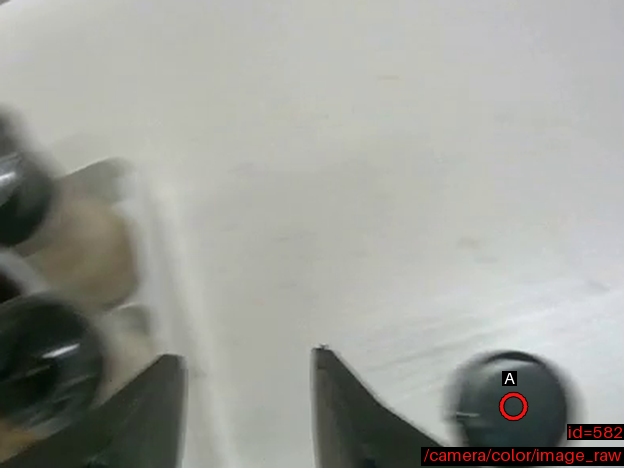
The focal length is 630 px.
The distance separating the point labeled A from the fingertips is 11.1 centimetres.
